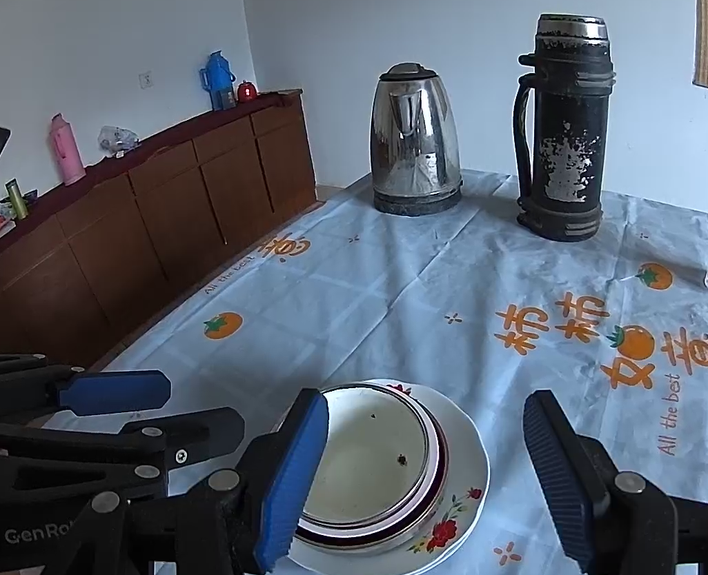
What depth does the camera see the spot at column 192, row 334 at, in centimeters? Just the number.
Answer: 54.1
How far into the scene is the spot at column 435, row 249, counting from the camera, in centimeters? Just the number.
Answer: 61.0
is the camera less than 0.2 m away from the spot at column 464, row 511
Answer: no
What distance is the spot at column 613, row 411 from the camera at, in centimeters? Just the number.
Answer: 32.9
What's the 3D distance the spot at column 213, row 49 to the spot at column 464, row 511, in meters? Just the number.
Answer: 2.874
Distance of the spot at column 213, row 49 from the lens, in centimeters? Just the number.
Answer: 234.4
